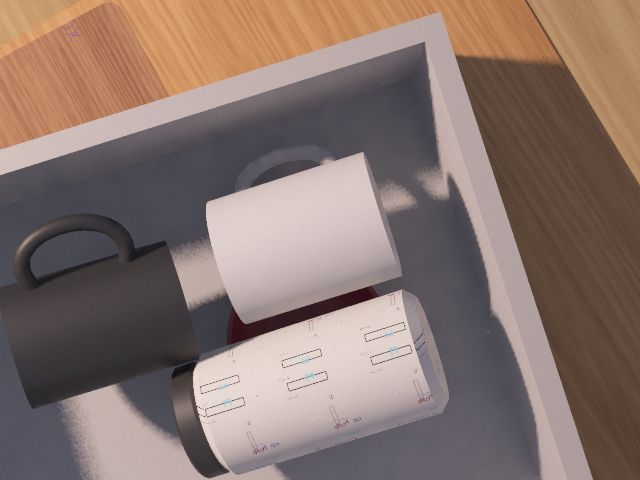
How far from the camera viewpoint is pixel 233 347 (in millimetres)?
785

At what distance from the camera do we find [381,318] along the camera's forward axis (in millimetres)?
756

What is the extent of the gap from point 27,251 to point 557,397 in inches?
12.19

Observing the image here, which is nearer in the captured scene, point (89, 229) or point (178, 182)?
point (89, 229)

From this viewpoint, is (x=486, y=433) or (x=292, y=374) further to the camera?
(x=486, y=433)

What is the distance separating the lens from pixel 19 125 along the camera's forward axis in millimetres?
871

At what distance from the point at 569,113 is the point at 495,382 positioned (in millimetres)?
183

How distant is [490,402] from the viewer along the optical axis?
859mm

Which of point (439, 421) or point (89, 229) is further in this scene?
point (439, 421)

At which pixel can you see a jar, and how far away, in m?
(309,386), 0.752 m

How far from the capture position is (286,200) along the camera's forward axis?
30.19 inches

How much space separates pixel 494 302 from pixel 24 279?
0.921 ft

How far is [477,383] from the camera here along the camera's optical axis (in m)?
0.860

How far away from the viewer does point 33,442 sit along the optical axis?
2.812ft

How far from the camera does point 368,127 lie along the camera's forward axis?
2.850ft

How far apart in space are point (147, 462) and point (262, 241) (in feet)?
0.621

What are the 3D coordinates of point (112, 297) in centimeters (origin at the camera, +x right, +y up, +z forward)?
(-11.8, -3.3, 75.4)

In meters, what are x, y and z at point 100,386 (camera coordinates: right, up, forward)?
(-0.128, -0.086, 0.774)
